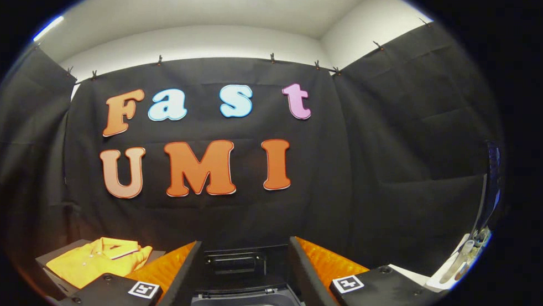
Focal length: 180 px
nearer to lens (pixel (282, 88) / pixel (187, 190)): pixel (187, 190)
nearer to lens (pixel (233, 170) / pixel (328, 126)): pixel (233, 170)
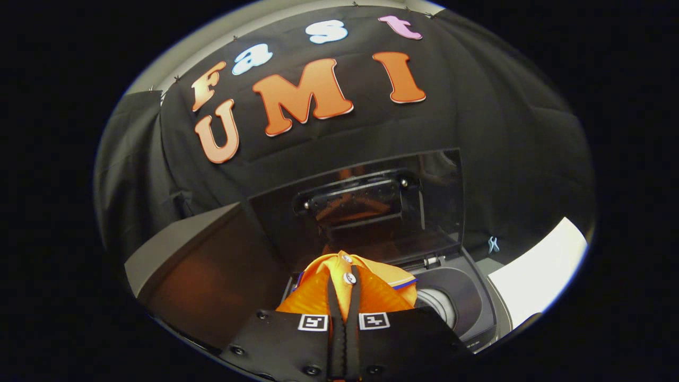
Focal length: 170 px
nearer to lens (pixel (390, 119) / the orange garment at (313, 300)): the orange garment at (313, 300)
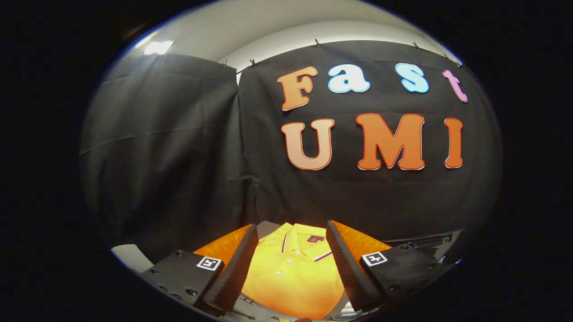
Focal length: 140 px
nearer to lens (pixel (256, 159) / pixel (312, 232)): pixel (312, 232)
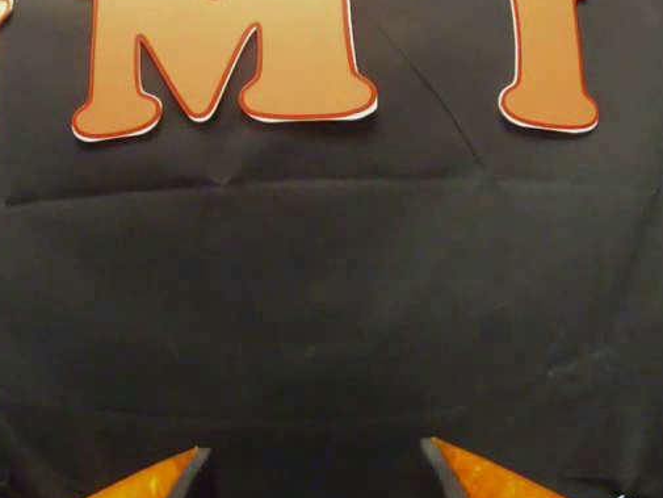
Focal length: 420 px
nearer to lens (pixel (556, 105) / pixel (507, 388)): pixel (556, 105)
